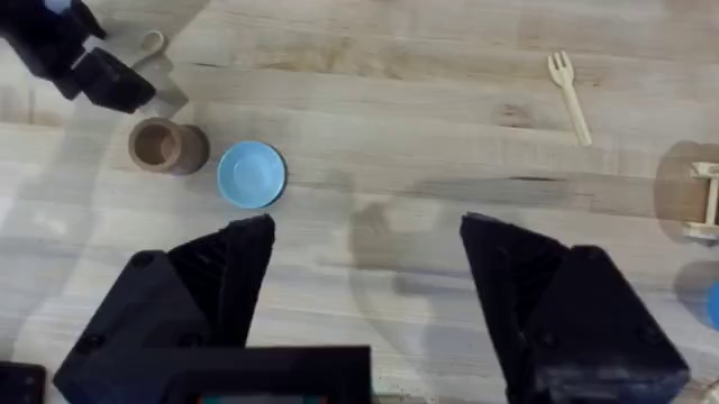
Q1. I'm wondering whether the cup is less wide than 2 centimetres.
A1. Nope.

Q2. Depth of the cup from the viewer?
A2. Approximately 47.2 centimetres.

